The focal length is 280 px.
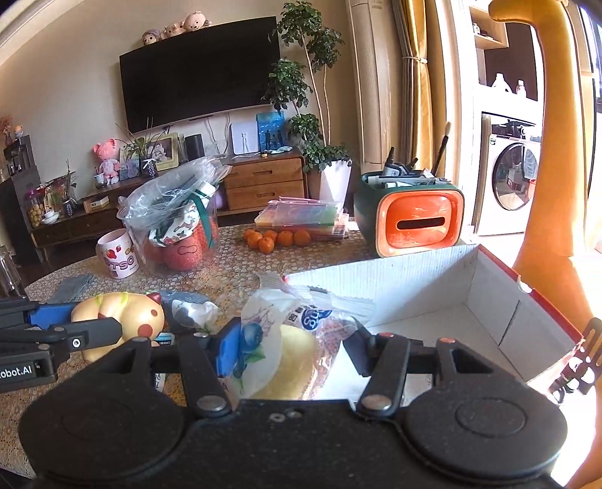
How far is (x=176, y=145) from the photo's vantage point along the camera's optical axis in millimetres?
1862

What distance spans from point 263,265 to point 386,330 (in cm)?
28.3

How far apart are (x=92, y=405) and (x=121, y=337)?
4.79 inches

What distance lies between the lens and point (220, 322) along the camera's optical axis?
1.353 ft

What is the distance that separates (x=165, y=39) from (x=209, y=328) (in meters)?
2.094

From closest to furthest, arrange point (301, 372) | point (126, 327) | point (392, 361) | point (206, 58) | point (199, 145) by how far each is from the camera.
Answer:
point (392, 361), point (301, 372), point (126, 327), point (206, 58), point (199, 145)

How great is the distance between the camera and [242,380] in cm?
10.9

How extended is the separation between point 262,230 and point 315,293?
0.532 meters

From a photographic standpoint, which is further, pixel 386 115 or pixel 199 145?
pixel 199 145

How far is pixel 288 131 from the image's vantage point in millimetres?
1791

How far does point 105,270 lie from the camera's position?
0.600 metres

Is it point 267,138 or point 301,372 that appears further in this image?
point 267,138

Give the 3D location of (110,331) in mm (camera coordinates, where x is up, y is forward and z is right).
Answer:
(-45, 138, -111)

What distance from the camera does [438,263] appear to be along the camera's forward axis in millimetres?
335

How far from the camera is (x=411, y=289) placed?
34.9cm

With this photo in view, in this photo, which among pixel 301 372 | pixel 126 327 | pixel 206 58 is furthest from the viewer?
pixel 206 58

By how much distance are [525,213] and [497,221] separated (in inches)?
12.77

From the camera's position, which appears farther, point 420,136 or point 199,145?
point 199,145

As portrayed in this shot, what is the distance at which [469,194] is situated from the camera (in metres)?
1.479

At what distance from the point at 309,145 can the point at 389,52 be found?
80.9 centimetres

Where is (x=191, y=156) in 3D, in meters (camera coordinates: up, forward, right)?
(0.732, 1.851, -0.752)

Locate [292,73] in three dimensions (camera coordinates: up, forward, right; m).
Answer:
(1.147, 1.481, -0.013)

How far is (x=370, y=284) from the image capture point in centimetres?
33.6
